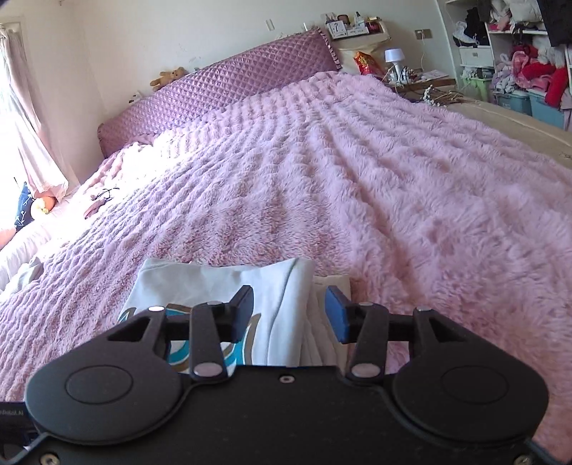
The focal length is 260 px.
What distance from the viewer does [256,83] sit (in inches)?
63.82

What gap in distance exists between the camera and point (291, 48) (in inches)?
60.79

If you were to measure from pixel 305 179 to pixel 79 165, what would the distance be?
1.900m

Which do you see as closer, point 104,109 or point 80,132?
point 80,132

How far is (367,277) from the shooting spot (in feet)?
0.710

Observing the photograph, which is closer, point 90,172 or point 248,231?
point 248,231

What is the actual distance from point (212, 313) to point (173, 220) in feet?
1.498

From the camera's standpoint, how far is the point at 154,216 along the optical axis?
60.2 centimetres

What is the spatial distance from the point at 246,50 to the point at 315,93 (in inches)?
32.20

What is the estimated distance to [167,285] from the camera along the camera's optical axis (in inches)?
9.42

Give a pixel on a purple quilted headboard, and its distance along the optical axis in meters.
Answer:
(221,93), 1.647 meters

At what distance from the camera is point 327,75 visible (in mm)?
1358

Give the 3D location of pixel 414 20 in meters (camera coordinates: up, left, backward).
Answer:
(1.852, -1.126, -1.560)

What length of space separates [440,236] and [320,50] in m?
1.841

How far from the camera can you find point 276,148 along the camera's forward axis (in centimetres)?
70.4

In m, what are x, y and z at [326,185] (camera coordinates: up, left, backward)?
(0.073, -0.064, -0.408)

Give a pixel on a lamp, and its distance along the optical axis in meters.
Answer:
(393,57), 1.094 meters

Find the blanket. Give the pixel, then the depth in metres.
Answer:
(357, 179), 0.385 metres

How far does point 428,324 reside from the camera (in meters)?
0.074

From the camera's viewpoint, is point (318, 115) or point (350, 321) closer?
point (350, 321)
